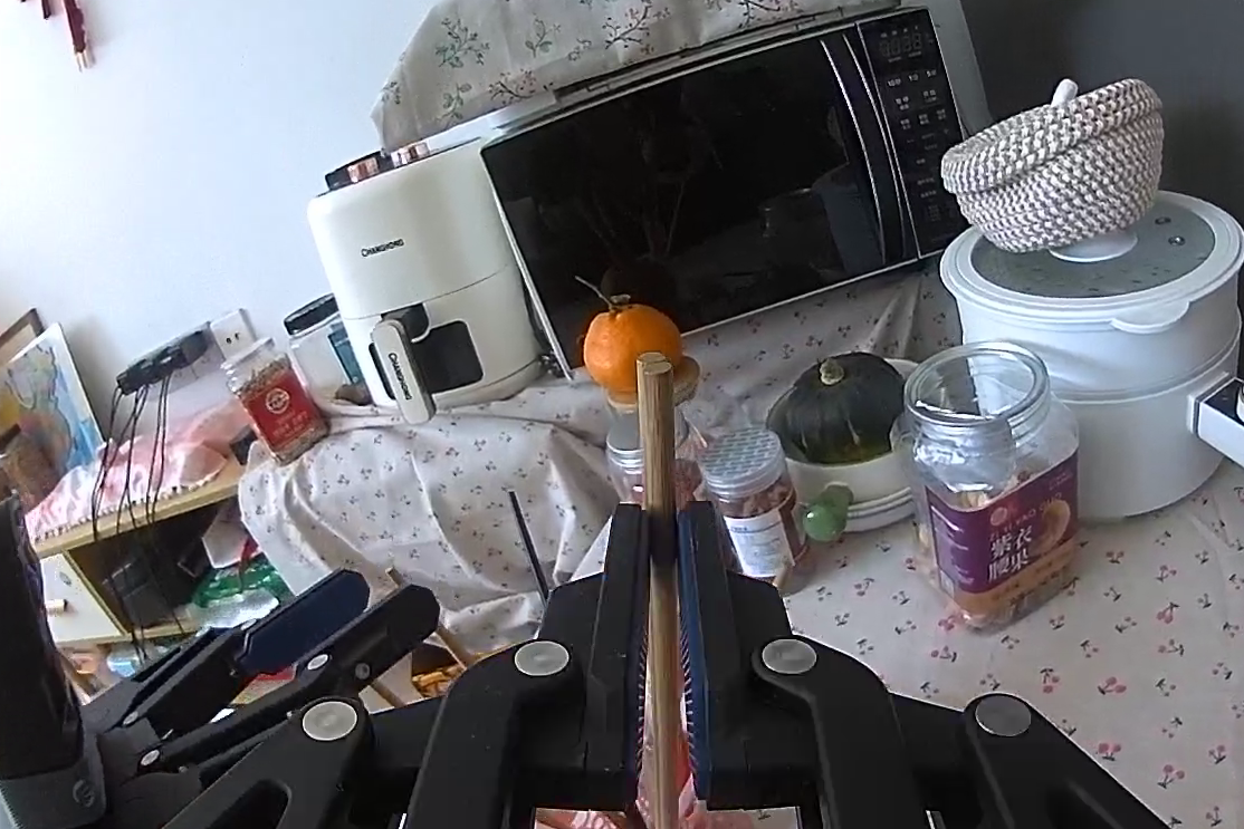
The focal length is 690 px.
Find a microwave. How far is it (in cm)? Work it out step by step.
Pixel: (715, 185)
Edge pixels: (695, 53), (774, 305)
Apparent span = √((774 - 695)² + (305 - 53)²) = 264 px
Physical span ≈ 25.3 cm
Distance = focal length × physical span / apparent span = 690 × 25.3 / 264 = 66.1 cm
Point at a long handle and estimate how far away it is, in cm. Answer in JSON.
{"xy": [652, 366], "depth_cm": 13.8}
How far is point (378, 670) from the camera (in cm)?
17.4
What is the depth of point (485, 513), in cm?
74.1
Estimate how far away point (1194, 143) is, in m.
0.460
